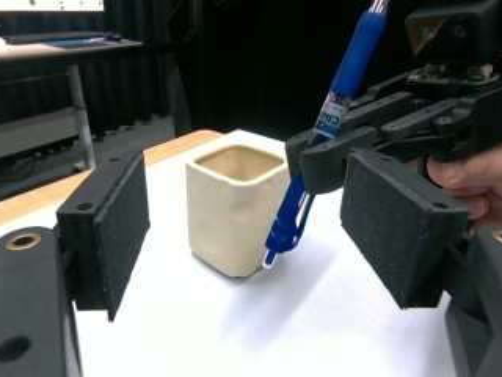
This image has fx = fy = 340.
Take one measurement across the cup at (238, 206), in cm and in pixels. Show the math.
Real size ≈ 13.5 cm
Endpoints: (236, 144), (241, 277)
Size in pixels = sqrt((241 - 236)^2 + (277 - 144)^2) = 133 px
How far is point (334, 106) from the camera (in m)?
0.165
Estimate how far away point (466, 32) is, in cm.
17.1
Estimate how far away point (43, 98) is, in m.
1.930
